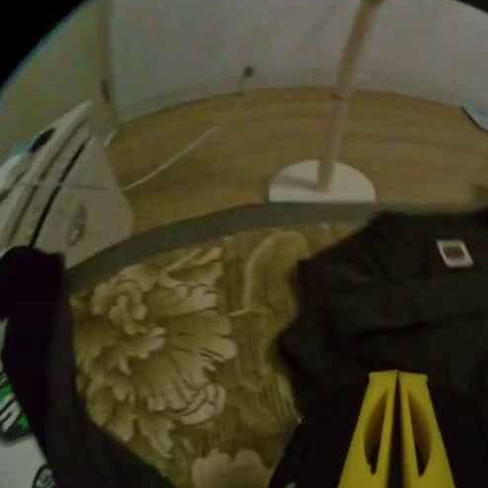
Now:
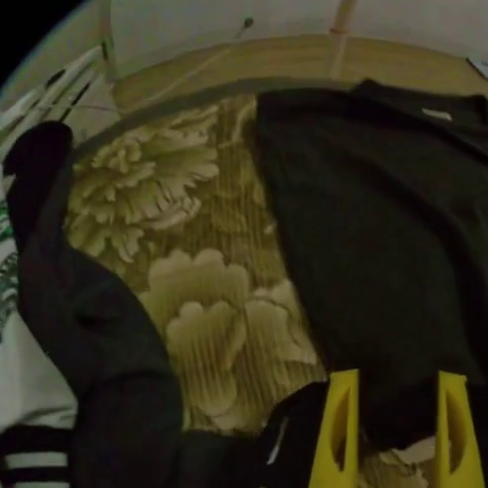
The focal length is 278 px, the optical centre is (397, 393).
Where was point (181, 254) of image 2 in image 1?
[219, 454]
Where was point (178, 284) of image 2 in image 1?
[225, 483]
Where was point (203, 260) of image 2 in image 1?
[243, 461]
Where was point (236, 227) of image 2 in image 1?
[268, 427]
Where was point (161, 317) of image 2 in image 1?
out of view
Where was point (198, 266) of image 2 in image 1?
[239, 467]
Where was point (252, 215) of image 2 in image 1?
[281, 412]
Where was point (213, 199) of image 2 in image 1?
[238, 389]
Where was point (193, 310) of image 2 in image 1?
out of view
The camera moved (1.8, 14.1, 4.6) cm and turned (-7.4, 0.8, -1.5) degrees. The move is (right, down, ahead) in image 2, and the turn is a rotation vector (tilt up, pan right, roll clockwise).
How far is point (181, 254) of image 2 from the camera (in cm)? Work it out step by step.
Same point in image 1: (219, 454)
Lens distortion: too large to triangulate
Depth ~ 17.6 cm
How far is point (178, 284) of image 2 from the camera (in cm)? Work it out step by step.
Same point in image 1: (225, 483)
Lens distortion: too large to triangulate
Depth ~ 17.6 cm
